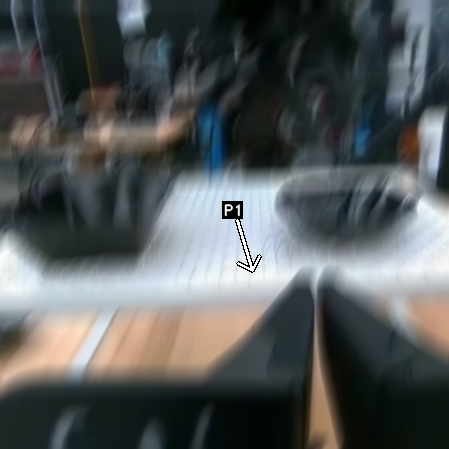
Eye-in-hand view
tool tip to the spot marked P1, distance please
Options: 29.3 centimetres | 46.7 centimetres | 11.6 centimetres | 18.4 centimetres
11.6 centimetres
